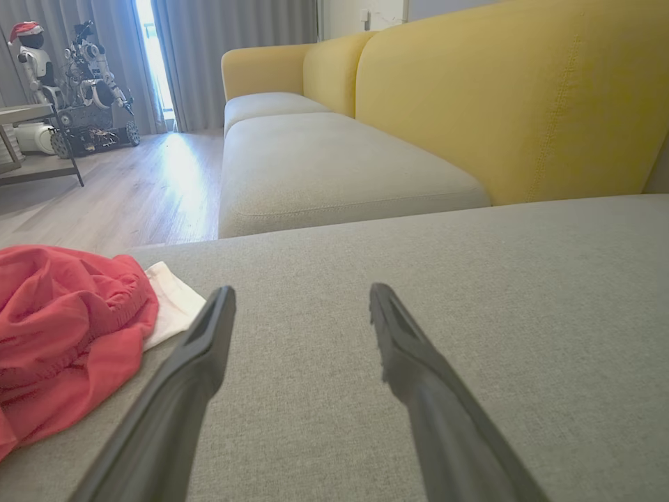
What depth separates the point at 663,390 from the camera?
235 mm

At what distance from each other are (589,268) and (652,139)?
0.56 metres

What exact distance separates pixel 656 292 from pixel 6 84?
4337mm

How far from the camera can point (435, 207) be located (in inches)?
27.60

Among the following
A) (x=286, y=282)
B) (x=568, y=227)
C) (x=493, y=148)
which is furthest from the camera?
(x=493, y=148)

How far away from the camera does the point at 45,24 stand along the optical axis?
8.809 ft

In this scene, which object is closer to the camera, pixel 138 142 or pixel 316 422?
pixel 316 422

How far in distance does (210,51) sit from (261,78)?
1.00 m

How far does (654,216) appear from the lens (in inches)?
19.06

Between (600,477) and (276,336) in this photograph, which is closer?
(600,477)

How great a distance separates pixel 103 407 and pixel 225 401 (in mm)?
87

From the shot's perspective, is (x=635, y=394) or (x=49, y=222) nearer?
(x=635, y=394)

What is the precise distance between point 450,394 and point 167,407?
5.6 centimetres

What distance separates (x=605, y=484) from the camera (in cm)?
18.7

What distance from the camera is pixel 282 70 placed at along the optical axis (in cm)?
263.2

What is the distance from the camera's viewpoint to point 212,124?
347.2 centimetres

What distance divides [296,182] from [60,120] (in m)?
2.80

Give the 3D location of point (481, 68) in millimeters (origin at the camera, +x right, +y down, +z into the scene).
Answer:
(321, -402, 789)

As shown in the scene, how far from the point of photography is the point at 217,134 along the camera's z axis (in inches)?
124.39

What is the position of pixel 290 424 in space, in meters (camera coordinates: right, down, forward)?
(-0.028, 0.111, 0.210)

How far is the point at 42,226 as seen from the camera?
54.80 inches

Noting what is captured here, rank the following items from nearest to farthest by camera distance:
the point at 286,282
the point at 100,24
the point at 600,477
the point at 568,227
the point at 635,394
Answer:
1. the point at 600,477
2. the point at 635,394
3. the point at 286,282
4. the point at 568,227
5. the point at 100,24

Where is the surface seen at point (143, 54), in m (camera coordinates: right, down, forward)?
(-1.764, -1.830, 3.016)
